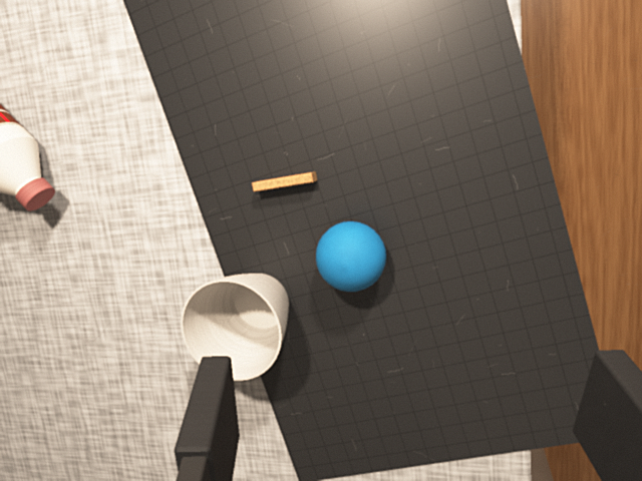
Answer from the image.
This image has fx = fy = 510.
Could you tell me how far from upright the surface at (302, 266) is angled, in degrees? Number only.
90
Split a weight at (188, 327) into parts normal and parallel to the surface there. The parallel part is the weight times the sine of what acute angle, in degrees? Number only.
81
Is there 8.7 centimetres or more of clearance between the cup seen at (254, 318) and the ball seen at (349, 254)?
nope
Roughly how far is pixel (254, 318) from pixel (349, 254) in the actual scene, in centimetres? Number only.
13.8
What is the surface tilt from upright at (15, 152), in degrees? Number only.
21
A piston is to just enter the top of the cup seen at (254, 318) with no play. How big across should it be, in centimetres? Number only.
8.2
